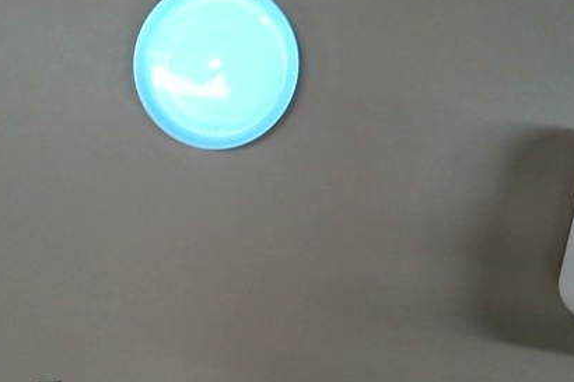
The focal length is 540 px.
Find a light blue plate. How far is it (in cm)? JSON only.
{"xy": [217, 56], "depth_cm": 61.6}
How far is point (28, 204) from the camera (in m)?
0.658
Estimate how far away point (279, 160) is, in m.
0.633
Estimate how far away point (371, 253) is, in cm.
64.0
